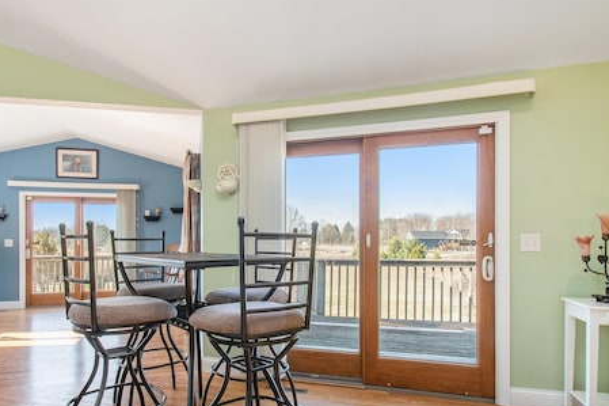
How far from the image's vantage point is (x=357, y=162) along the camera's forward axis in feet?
10.6

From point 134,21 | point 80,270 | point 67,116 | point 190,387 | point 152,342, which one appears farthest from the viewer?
point 80,270

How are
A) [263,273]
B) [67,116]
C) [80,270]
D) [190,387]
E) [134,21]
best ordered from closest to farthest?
[190,387], [134,21], [263,273], [67,116], [80,270]

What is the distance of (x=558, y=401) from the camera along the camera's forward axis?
2.73 m

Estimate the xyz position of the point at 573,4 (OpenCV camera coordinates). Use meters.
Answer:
(1.49, -1.10, 2.43)

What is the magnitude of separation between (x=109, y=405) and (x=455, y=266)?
2.58 metres

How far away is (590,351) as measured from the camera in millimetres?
2362

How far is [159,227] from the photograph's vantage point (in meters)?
6.71

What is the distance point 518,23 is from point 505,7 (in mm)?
165

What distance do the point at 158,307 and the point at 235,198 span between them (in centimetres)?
159

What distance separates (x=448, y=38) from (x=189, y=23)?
1669 mm

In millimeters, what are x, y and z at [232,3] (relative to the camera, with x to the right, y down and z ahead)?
(-449, -1222, 2520)

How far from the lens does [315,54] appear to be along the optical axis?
2868 millimetres

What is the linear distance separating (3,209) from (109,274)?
1.95 meters

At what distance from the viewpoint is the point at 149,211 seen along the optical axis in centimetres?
663

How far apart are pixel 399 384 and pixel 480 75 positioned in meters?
2.26

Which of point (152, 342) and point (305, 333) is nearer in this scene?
point (305, 333)

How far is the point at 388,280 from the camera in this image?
3131mm

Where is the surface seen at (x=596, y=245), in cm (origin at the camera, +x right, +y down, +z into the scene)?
(184, 27, 274)

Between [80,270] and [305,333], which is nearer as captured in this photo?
[305,333]

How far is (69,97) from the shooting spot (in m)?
3.23

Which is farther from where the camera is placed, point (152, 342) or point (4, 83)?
point (152, 342)

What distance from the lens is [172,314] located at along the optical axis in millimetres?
1974
